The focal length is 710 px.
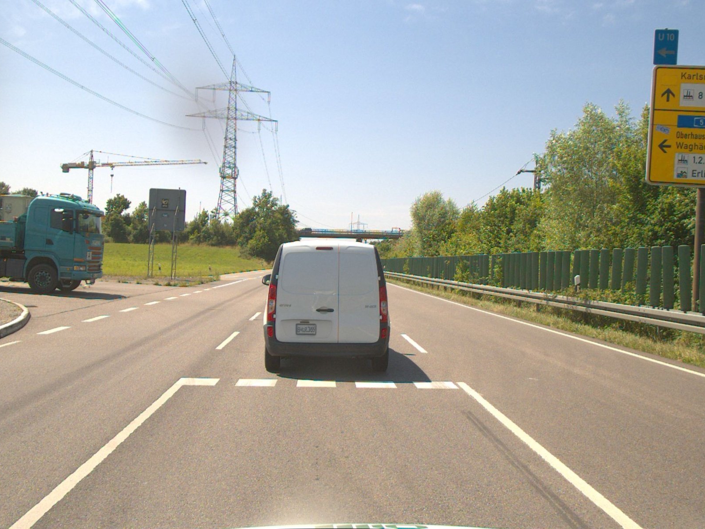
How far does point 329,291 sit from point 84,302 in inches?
635

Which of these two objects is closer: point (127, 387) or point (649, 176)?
point (127, 387)

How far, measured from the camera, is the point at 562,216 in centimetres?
2723

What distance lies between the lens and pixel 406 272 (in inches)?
2088

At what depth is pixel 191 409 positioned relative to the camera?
722 cm

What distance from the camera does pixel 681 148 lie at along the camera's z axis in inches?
622

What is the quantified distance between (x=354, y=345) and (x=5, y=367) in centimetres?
489

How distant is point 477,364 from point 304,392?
11.4 feet

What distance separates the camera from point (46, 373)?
9.26 m

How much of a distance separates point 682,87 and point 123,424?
14.1 meters

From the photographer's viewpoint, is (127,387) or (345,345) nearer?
(127,387)

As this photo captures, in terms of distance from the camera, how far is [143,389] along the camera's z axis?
8.22m

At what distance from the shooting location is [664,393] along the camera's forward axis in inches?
349

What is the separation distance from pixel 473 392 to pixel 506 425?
4.93 feet

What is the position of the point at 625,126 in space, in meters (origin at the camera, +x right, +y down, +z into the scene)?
(9.84, -4.75, 25.97)

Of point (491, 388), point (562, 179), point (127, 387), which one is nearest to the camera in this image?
point (127, 387)

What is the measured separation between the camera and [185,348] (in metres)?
12.2

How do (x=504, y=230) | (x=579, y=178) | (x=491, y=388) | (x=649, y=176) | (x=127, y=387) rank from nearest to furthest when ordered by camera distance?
(x=127, y=387) < (x=491, y=388) < (x=649, y=176) < (x=579, y=178) < (x=504, y=230)

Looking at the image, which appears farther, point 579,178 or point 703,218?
point 579,178

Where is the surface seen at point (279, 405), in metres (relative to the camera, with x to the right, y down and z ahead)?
(-0.78, 1.43, 7.55)

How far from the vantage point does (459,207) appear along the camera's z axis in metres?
62.0

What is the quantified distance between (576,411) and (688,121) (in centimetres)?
1060

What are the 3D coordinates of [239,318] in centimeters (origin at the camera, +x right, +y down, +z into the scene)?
(-297, 134, 1853)
